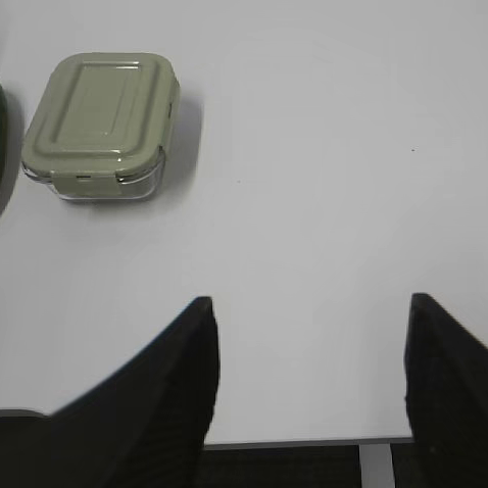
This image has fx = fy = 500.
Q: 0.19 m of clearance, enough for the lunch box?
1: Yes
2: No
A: 1: Yes
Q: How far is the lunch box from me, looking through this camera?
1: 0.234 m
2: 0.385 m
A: 2: 0.385 m
